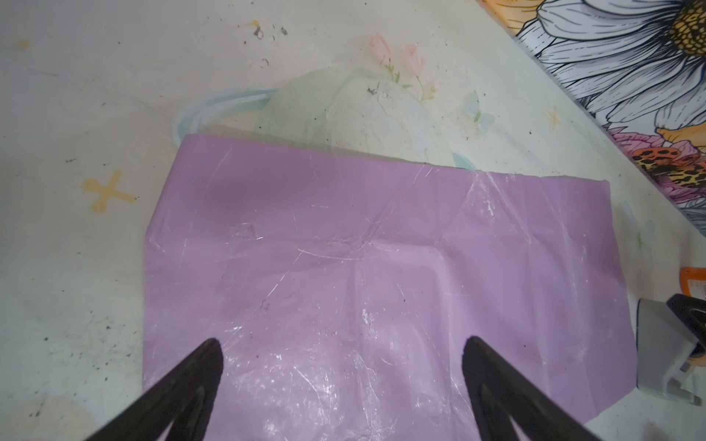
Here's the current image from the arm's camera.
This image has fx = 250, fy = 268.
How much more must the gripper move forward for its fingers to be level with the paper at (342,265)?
9.0 centimeters
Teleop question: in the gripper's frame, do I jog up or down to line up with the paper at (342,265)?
Down
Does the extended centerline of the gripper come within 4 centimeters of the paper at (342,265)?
Yep
